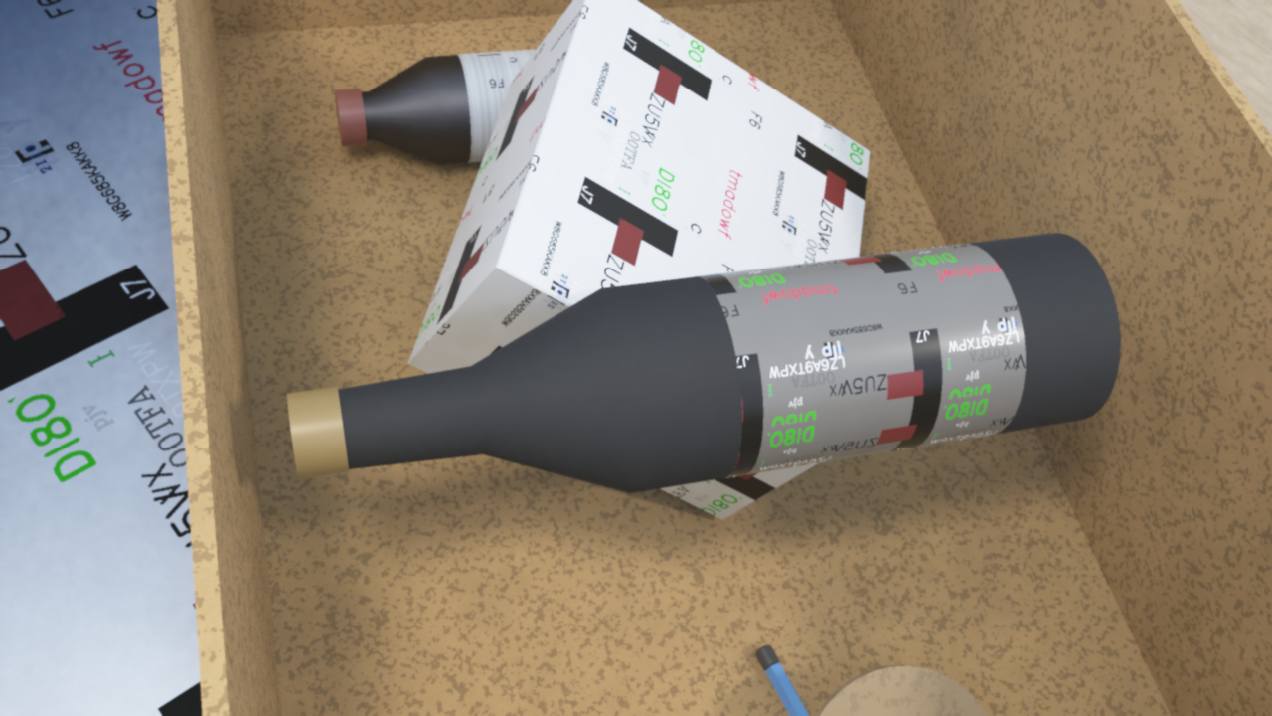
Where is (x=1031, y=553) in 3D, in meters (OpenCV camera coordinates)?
(0.193, 0.095, 0.618)

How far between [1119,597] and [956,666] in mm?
93

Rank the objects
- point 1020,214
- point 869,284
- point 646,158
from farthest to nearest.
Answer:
1. point 1020,214
2. point 646,158
3. point 869,284

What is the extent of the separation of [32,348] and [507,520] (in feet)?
0.804

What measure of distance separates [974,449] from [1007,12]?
0.221 m

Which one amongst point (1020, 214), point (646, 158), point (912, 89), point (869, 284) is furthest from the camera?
point (912, 89)

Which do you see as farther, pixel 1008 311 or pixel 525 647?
pixel 525 647

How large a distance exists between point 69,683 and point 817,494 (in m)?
0.344

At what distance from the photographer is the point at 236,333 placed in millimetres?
551

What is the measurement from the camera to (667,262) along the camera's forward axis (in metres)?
0.532

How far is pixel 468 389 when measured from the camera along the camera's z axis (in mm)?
440

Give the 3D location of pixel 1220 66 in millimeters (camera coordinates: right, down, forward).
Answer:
(233, -116, 504)

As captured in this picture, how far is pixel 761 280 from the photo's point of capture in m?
0.459

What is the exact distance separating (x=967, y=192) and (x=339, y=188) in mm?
343

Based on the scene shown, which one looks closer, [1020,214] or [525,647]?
[525,647]

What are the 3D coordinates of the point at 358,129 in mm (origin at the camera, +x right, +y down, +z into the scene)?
(-146, -120, 668)

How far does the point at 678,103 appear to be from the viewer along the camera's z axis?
58.2 cm

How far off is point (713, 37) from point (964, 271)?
378 millimetres

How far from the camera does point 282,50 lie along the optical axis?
0.741m

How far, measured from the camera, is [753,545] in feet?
1.969

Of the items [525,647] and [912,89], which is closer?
[525,647]

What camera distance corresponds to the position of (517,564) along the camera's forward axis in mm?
578

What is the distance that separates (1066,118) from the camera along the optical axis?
1.966ft
